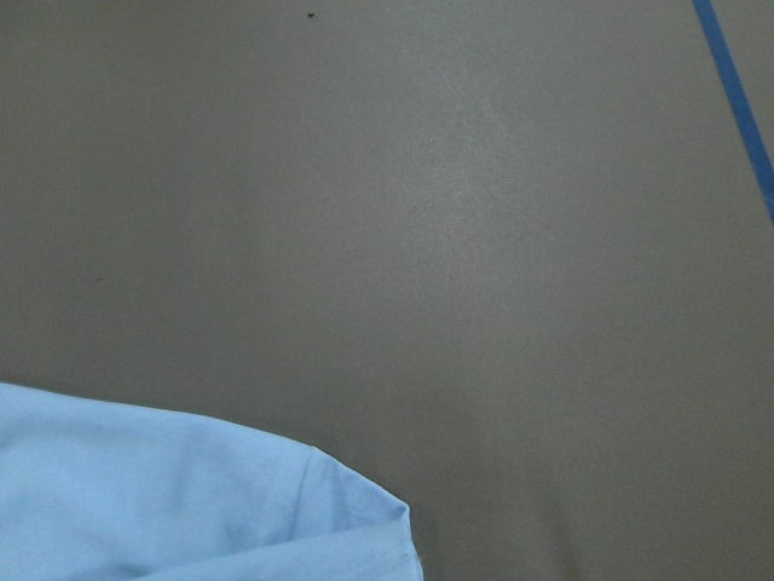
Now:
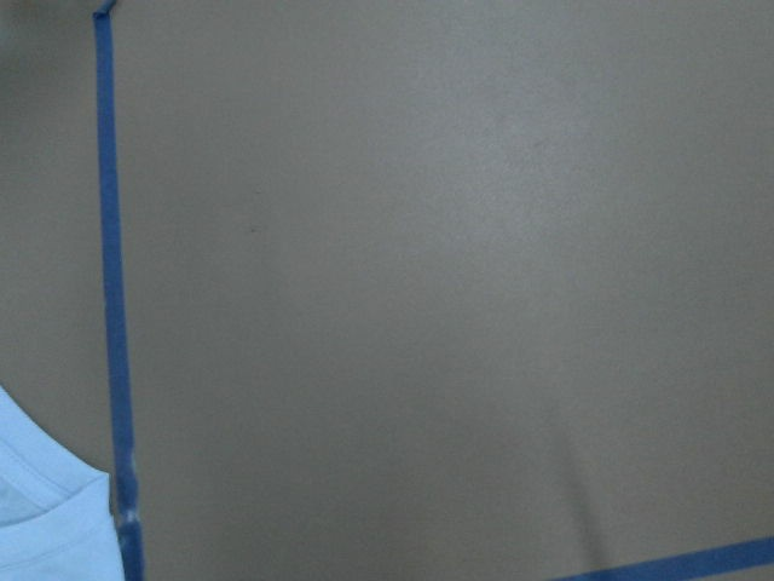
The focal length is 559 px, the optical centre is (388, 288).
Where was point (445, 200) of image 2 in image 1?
[312, 259]
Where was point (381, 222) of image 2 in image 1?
[240, 278]
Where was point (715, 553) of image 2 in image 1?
out of view
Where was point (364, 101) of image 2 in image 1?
[239, 143]
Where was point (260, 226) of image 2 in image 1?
[108, 274]
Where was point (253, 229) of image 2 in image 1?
[99, 276]
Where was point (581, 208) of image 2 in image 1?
[452, 279]
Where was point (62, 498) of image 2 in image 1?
out of view
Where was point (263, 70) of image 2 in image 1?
[133, 100]
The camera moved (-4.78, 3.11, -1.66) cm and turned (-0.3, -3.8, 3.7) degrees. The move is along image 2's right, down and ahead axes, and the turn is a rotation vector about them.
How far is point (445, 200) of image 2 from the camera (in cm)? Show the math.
In image 1: (312, 259)
Lens distortion: small
With the camera's turn undone = (312, 259) rotated by (0.3, 3.8, -3.7) degrees = (348, 260)
Parallax in x = 348 - 445 = -97 px
Pixels from centre = 348 - 388 = -40 px
Depth = (focal length * move right - pixels from centre * move ahead) / parallax = (559 * (-4.78) - (-40) * (-1.66)) / (-97) = (-2672.02 - 66.4) / (-97) = -2738.42 / (-97) = 28.2 cm
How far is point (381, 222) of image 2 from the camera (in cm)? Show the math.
In image 1: (240, 278)
Lens distortion: small
With the camera's turn undone = (240, 278) rotated by (0.3, 3.8, -3.7) degrees = (279, 283)
Parallax in x = 279 - 381 = -102 px
Pixels from centre = 279 - 388 = -109 px
Depth = (focal length * move right - pixels from centre * move ahead) / parallax = (559 * (-4.78) - (-109) * (-1.66)) / (-102) = (-2672.02 - 180.94) / (-102) = -2852.96 / (-102) = 28.0 cm
